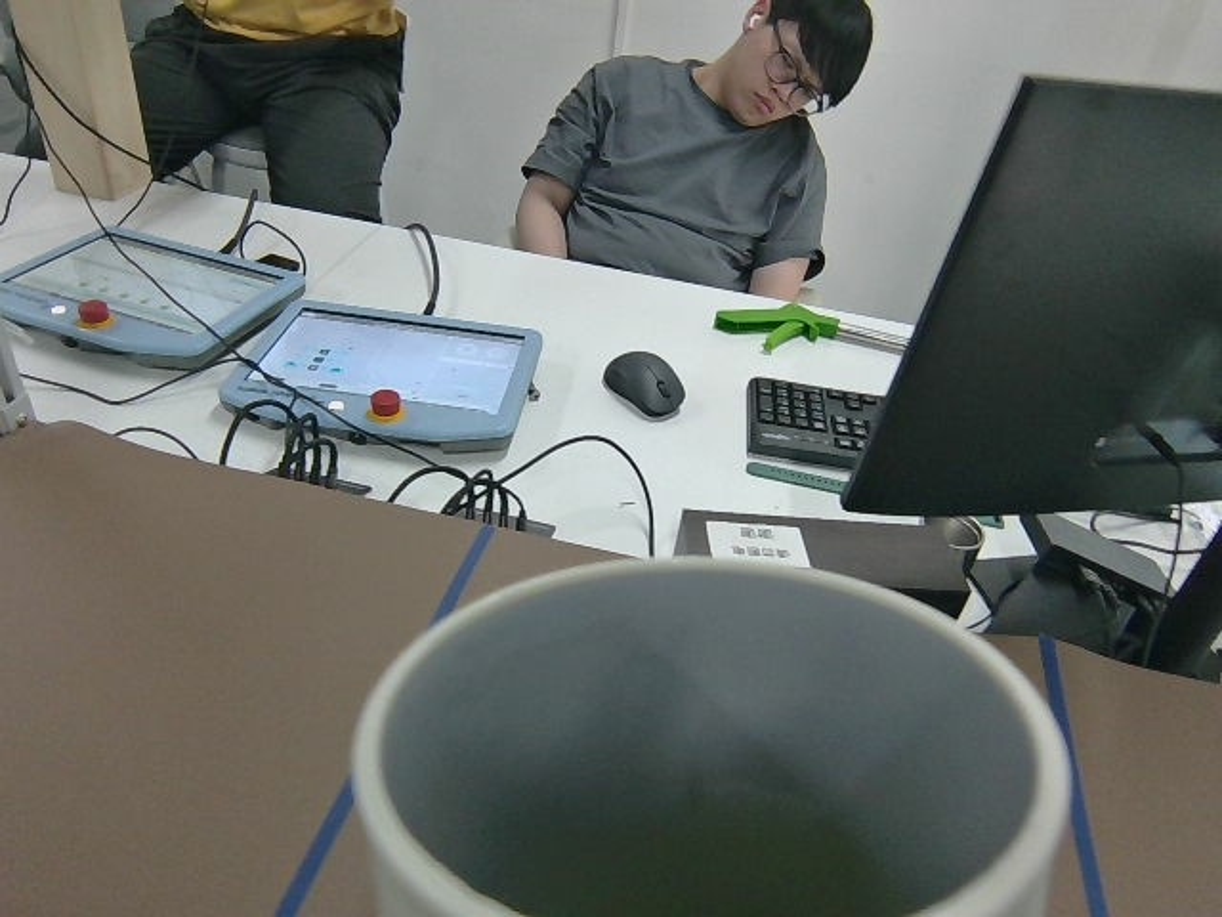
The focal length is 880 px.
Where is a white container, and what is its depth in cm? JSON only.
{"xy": [680, 736], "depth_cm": 15.1}
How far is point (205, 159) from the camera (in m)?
1.69
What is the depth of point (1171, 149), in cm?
49.3
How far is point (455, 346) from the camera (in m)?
0.99
